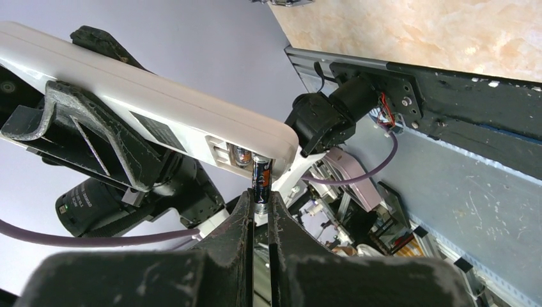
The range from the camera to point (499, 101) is 267 millimetres.
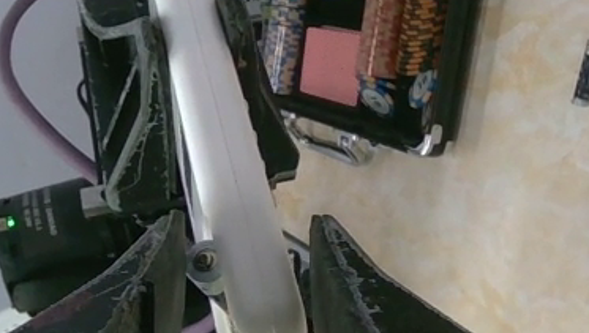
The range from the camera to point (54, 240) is 315 millimetres.
